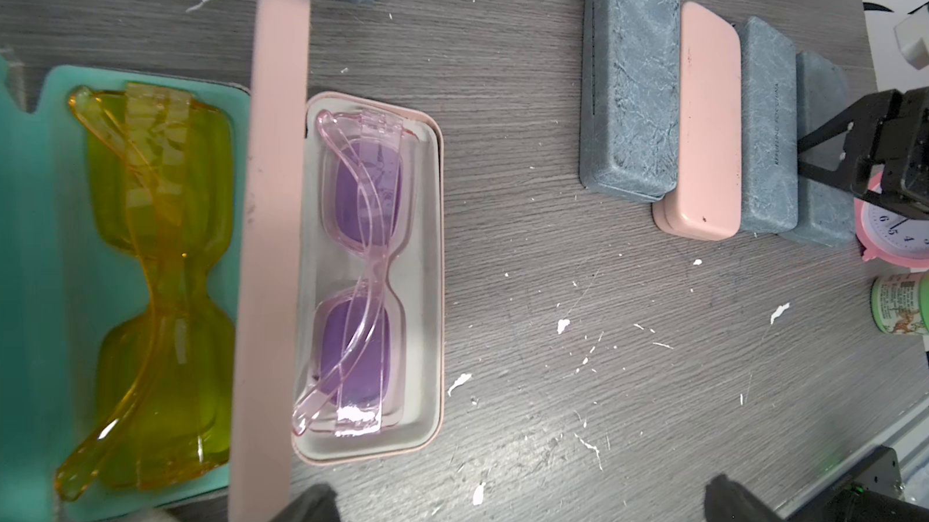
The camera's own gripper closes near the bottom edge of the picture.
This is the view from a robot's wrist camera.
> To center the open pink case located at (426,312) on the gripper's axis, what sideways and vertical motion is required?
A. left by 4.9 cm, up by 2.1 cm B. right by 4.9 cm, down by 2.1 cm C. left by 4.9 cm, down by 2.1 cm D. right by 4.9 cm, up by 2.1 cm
C.
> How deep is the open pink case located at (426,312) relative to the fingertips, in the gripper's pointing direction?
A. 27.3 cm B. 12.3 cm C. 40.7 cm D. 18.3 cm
B.
